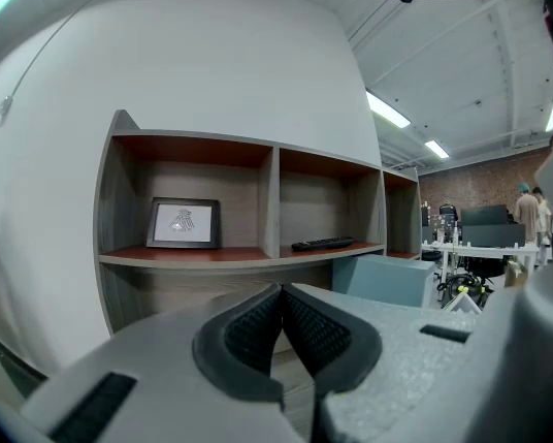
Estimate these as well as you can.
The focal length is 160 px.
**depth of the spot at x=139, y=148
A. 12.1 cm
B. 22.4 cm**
B.

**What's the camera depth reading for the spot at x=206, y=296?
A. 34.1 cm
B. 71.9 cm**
A.

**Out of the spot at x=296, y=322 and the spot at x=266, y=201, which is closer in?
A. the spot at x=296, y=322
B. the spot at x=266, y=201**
A.

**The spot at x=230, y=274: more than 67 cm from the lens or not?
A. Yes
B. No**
B.

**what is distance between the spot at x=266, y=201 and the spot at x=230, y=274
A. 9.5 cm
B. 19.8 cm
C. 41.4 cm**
B.

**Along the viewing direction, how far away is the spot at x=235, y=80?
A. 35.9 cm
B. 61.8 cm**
A.

